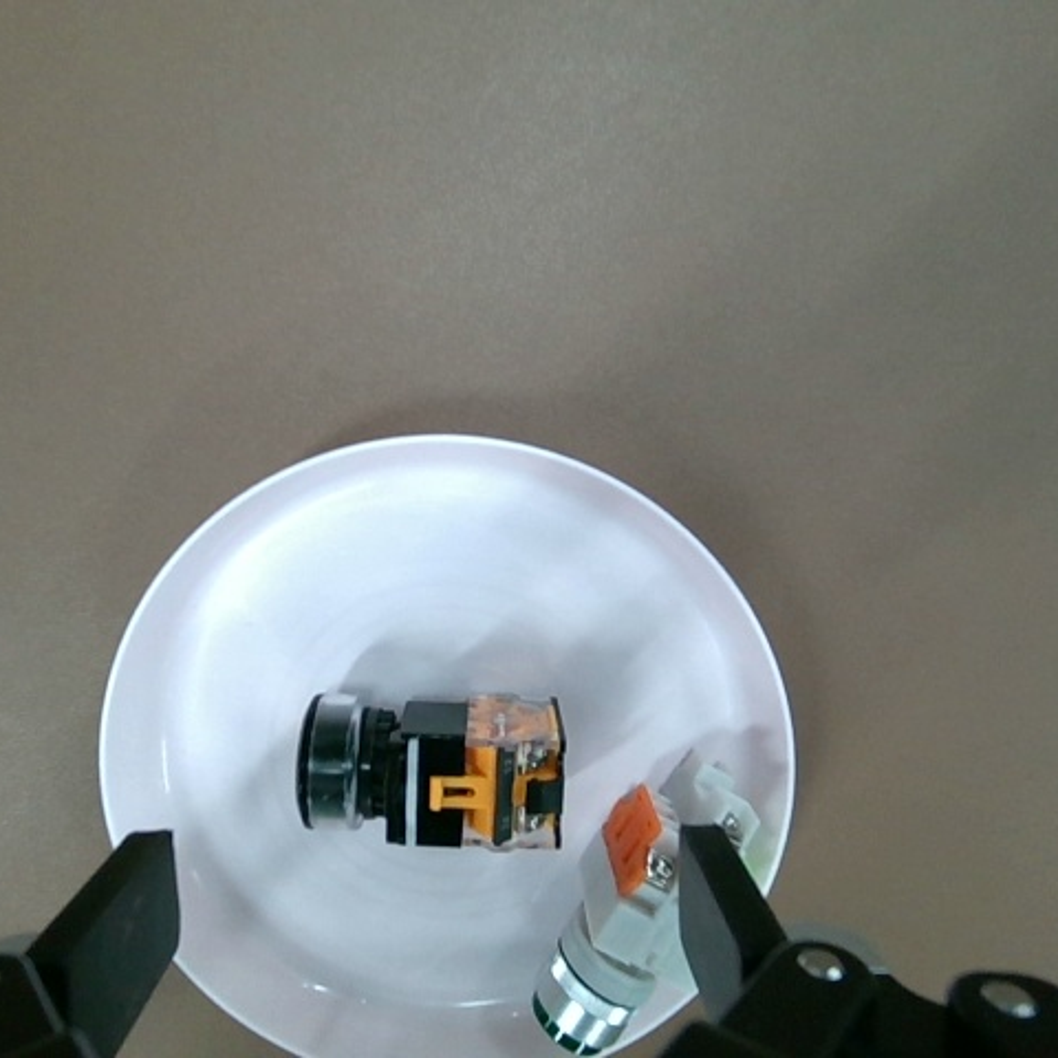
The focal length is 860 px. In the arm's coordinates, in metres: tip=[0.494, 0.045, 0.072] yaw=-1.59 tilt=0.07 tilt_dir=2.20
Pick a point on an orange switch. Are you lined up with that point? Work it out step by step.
Orange switch: pixel (437, 772)
Spot straight below the gripper: (447, 746)
Error right in the image ≈ -0.003 m
Error up in the image ≈ -0.006 m
Image right, in the arm's axes = (cos(yaw), sin(yaw)) = (cos(-1.59), sin(-1.59)) = (-0.019, -1.000)
Image up, in the arm's axes = (-sin(yaw), cos(yaw)) = (1.000, -0.019)
Move = error right × image right + error up × image up = -0.003 × (-0.019, -1.000) + (-0.006) × (1.000, -0.019) = (-0.006, 0.003) m
New position = tip + move = (0.494, 0.045) + (-0.006, 0.003) = (0.488, 0.048) m
Distance to move = √((-0.006)² + 0.003²) = 0.007 m
Lined up (within 0.02 m)? 0.007 < 0.02, so yes
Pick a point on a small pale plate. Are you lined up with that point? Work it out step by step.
Small pale plate: pixel (437, 563)
Spot straight below the gripper: (447, 746)
Error right in the image ≈ -0.005 m
Error up in the image ≈ 0.040 m
Image right, in the arm's axes = (cos(yaw), sin(yaw)) = (cos(-1.59), sin(-1.59)) = (-0.019, -1.000)
Image up, in the arm's axes = (-sin(yaw), cos(yaw)) = (1.000, -0.019)
Move = error right × image right + error up × image up = -0.005 × (-0.019, -1.000) + 0.040 × (1.000, -0.019) = (0.040, 0.004) m
New position = tip + move = (0.494, 0.045) + (0.040, 0.004) = (0.534, 0.049) m
Distance to move = √(0.040² + 0.004²) = 0.040 m
Lined up (within 0.02 m)? 0.040 ≥ 0.02, so no
